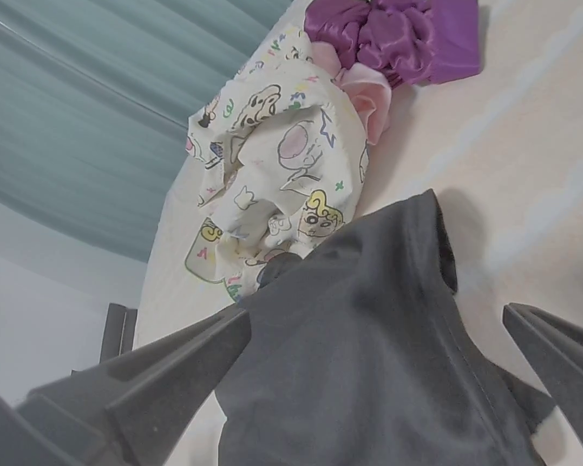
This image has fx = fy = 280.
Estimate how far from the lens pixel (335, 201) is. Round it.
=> 8 in
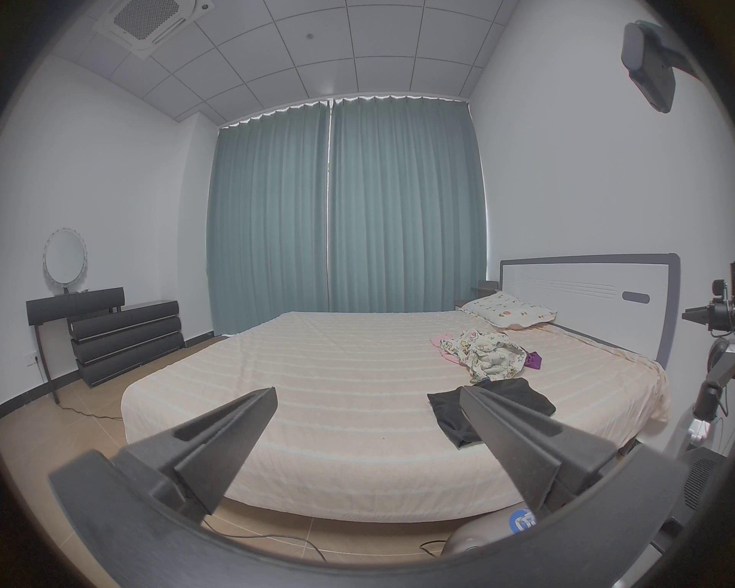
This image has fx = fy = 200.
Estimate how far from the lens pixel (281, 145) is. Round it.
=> 74 in
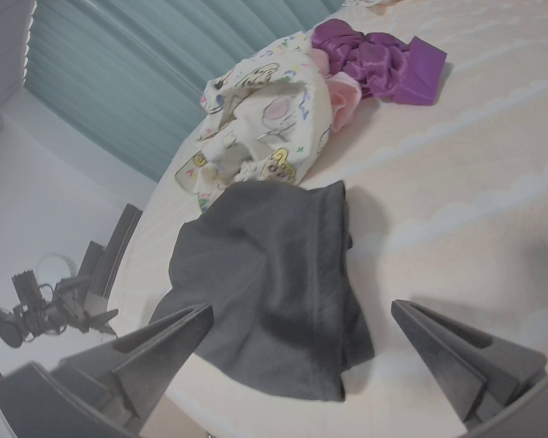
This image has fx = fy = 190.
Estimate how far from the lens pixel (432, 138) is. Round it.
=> 5 in
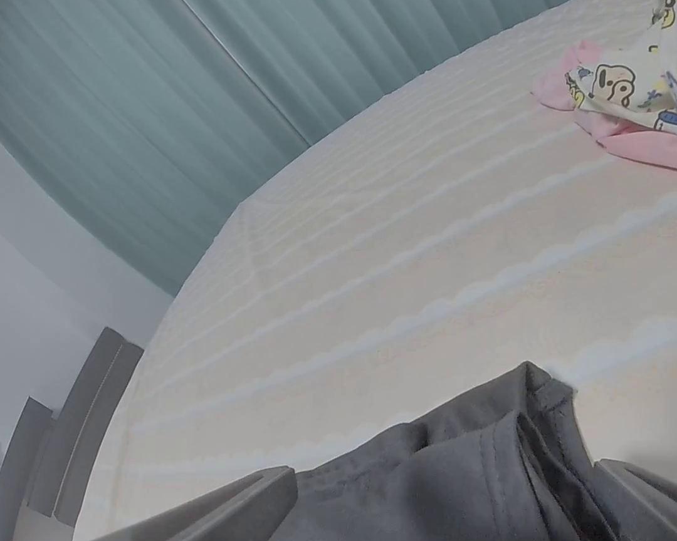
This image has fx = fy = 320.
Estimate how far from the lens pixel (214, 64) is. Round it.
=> 54 in
